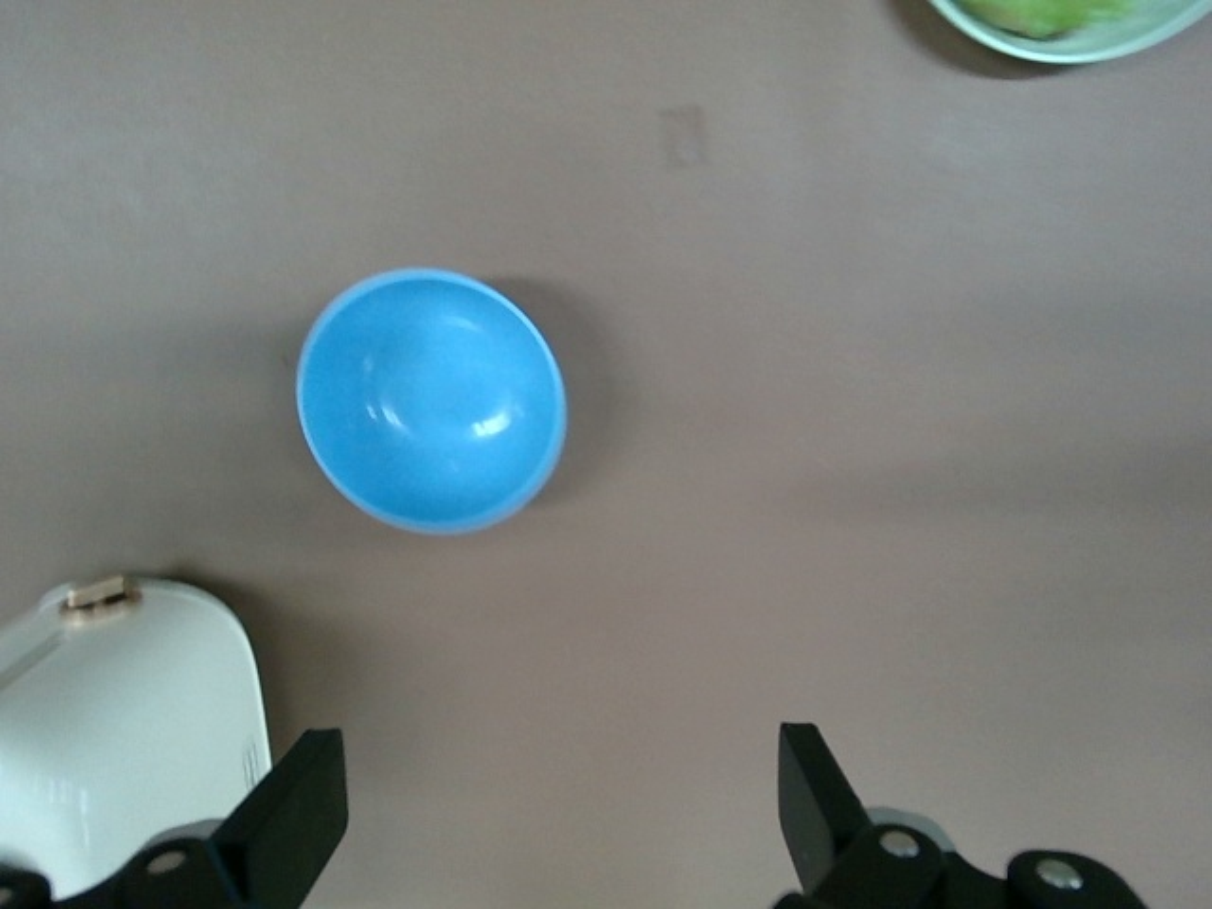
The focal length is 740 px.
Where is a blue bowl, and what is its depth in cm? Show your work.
Pixel: (430, 389)
Opposite edges: (298, 401), (565, 401)
Size in the image = 565 - 298 = 267 px
Real size ≈ 13.5 cm
Depth = focal length × real size / size in the image = 740 × 13.5 / 267 = 37.4 cm
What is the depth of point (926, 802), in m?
0.514
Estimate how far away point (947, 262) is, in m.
0.405
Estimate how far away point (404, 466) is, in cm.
40.8
